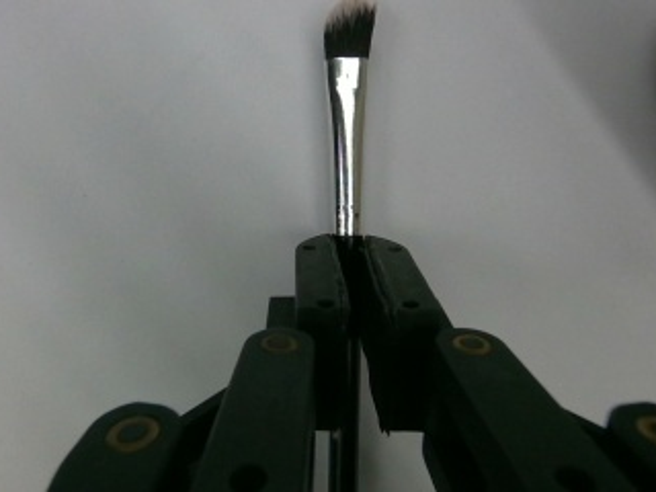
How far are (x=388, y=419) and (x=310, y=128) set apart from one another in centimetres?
6.9

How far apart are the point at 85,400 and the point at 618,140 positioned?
0.15 meters

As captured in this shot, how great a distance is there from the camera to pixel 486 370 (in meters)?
0.07

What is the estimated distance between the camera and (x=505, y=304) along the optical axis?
0.378 ft

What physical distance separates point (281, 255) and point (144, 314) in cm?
3.7

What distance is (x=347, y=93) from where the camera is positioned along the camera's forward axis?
0.09 metres

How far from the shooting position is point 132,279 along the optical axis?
0.354 ft

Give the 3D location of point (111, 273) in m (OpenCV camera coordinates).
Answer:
(-0.053, 0.007, 0.107)

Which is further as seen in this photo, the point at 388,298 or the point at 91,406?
the point at 91,406

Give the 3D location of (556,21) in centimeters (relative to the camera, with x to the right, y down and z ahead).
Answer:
(5.7, -5.6, 11.3)

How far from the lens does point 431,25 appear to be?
110 mm

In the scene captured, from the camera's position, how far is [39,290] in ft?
0.35

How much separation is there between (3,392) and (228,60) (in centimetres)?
10.0

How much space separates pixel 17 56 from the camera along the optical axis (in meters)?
0.10

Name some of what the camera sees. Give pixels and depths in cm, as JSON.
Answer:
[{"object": "small brush", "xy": [347, 124], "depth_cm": 9.1}]

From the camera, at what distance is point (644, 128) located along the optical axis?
0.379ft

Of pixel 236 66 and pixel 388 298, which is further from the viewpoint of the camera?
pixel 236 66

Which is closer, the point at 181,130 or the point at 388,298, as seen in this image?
the point at 388,298
